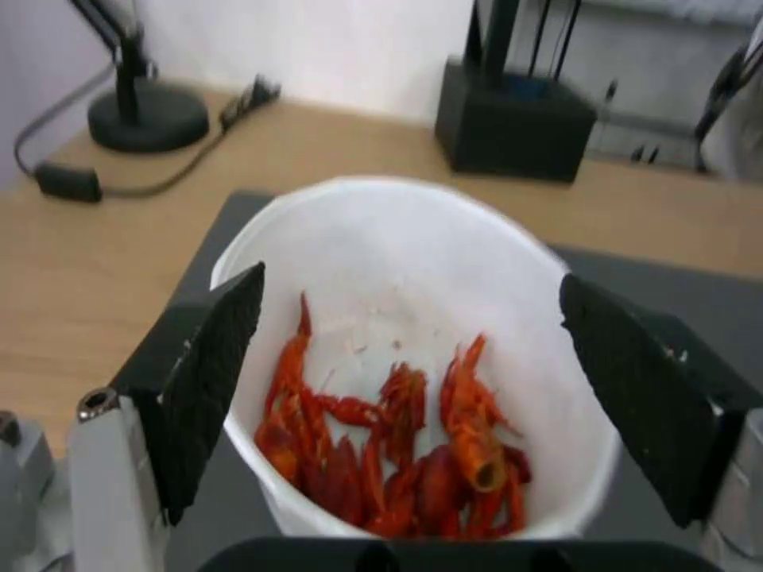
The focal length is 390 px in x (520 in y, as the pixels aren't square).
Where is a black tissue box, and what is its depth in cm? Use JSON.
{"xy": [509, 124], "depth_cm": 55.5}
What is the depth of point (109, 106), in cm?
55.2
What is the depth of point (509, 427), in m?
0.281
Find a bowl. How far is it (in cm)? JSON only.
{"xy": [409, 267], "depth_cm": 33.4}
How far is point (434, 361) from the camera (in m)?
0.324
